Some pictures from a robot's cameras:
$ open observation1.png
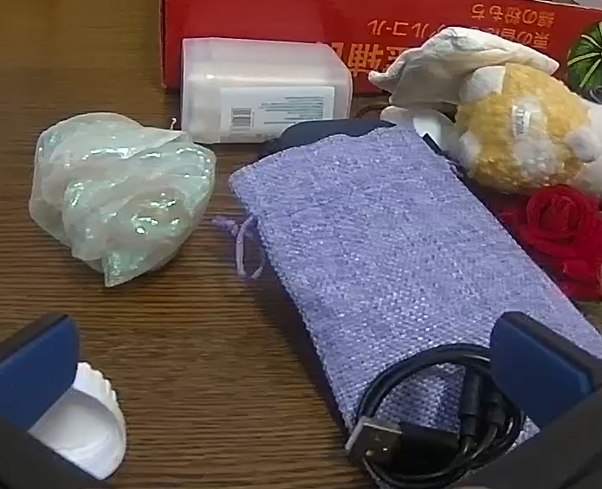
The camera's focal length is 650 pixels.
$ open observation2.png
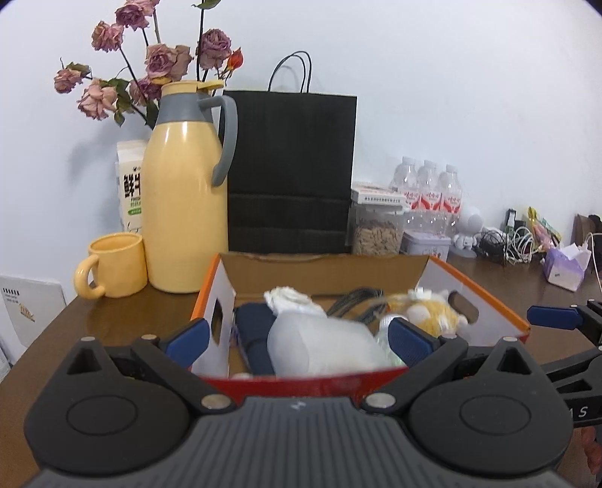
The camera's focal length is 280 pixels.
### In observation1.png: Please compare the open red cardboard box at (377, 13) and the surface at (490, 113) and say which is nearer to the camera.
I'd say the surface at (490, 113).

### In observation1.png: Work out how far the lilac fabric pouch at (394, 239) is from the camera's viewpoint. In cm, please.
I'd say 22.8 cm.

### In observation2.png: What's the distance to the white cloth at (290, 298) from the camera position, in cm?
It's about 30.5 cm away.

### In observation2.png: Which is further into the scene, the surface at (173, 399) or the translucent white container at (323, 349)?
The translucent white container at (323, 349), it's more distant.

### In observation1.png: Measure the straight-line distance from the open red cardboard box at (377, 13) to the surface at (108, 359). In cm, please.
Straight line: 24.7 cm.

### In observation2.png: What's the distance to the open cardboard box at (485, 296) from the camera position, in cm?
Looks like 28.9 cm.

